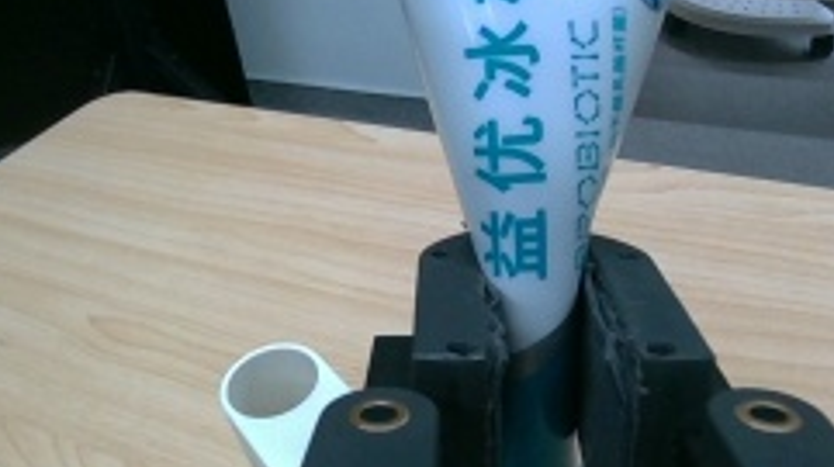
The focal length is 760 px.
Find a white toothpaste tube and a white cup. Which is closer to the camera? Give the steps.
White toothpaste tube: pixel (534, 43), depth: about 7.9 cm
White cup: pixel (282, 406), depth: about 16.4 cm
Depths: 7.9 < 16.4
Closer: white toothpaste tube
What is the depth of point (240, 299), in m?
0.331
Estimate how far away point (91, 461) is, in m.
0.268
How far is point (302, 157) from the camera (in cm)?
42.1
